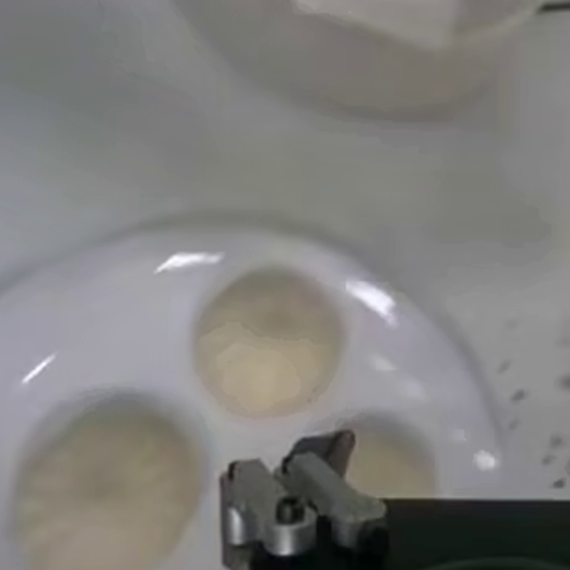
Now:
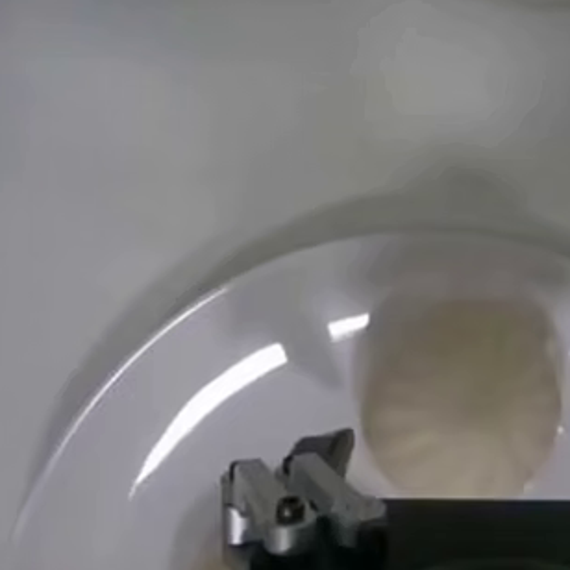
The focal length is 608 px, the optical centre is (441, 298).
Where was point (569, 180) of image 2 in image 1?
[431, 159]
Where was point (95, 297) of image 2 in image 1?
[72, 192]
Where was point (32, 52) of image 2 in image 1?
[52, 21]
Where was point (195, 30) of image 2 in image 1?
[176, 25]
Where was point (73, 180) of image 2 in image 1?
[68, 110]
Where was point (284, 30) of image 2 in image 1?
[240, 35]
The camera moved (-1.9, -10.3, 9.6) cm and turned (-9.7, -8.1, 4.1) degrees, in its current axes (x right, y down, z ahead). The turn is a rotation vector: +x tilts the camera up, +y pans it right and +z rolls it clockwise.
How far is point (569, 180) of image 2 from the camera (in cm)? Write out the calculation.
Same point in image 1: (431, 159)
Lens distortion: small
With the camera's turn undone = (431, 159) rotated by (9.7, 8.1, -4.1) degrees = (505, 42)
Parallax in y = 42 − 180 = -138 px
Pixels from centre = 42 − 298 = -256 px
Depth = (focal length × move down − pixels from centre × move ahead) / parallax = (608 × (-10.3) − (-256) × 9.6) / (-138) = (-6262.4 − (-2457.6)) / (-138) = -3804.8 / (-138) = 27.6 cm
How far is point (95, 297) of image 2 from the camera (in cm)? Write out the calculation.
Same point in image 1: (72, 192)
Lens distortion: small
With the camera's turn undone = (72, 192) rotated by (9.7, 8.1, -4.1) degrees = (160, 117)
Parallax in y = 117 − 297 = -180 px
Pixels from centre = 117 − 298 = -181 px
Depth = (focal length × move down − pixels from centre × move ahead) / parallax = (608 × (-10.3) − (-181) × 9.6) / (-180) = (-6262.4 − (-1737.6)) / (-180) = -4524.8 / (-180) = 25.1 cm
